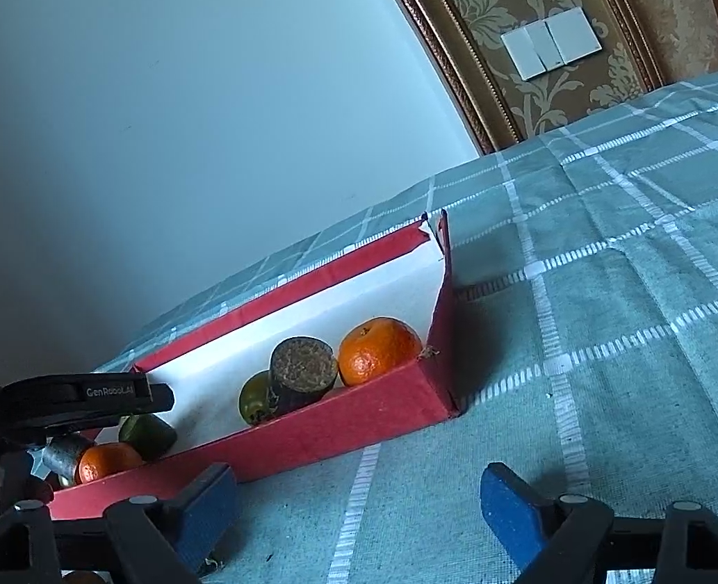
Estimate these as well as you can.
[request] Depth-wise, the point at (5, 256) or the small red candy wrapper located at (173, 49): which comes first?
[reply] I can't answer that: there isn't a small red candy wrapper in the photo.
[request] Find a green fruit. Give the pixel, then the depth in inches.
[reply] (149, 434), 13 in
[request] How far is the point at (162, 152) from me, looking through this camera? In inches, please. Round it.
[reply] 36 in
